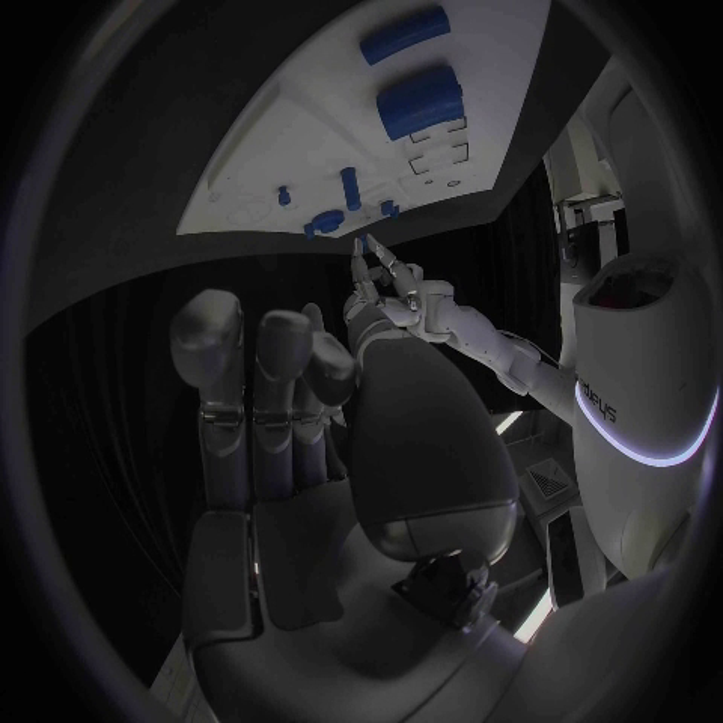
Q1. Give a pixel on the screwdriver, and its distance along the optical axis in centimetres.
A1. Not in the image.

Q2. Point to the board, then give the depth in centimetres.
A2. (286, 143), 12.3 centimeters

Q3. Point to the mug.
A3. Not visible.

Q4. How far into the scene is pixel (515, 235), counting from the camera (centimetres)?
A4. 106.2

